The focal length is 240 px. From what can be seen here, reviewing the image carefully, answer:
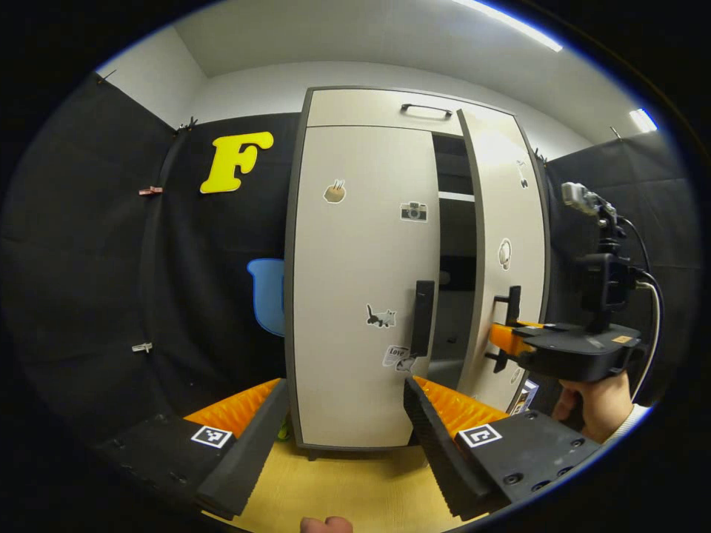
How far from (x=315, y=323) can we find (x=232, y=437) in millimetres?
339

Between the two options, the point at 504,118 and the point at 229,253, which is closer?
the point at 504,118

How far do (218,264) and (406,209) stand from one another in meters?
0.68

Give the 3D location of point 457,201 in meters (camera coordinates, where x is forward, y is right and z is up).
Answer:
(0.428, 0.205, 0.147)

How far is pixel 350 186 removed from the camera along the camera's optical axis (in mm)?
398

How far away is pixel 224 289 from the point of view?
0.74 meters

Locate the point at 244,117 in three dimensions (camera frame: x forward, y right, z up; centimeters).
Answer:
(77.3, -48.0, 76.3)

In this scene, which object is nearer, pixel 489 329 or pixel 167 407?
pixel 489 329

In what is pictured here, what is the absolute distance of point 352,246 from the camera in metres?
0.40

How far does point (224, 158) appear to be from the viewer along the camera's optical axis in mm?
761

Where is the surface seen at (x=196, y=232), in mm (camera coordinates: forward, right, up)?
(737, -591, 148)

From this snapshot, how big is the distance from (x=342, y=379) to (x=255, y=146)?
0.95 m

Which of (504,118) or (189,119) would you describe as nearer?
(504,118)

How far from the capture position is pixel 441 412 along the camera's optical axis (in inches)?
3.42

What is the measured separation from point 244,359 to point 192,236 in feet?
1.84

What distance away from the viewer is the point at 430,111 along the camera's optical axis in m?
0.41

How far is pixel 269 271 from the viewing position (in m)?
0.77

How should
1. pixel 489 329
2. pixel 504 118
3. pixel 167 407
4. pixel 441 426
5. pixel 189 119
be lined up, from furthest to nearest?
1. pixel 189 119
2. pixel 167 407
3. pixel 504 118
4. pixel 489 329
5. pixel 441 426

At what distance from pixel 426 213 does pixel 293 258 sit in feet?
0.83

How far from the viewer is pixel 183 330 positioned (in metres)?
0.71

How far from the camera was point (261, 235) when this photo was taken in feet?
2.53

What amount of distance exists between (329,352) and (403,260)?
0.22 m

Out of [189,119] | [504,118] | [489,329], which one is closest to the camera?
[489,329]
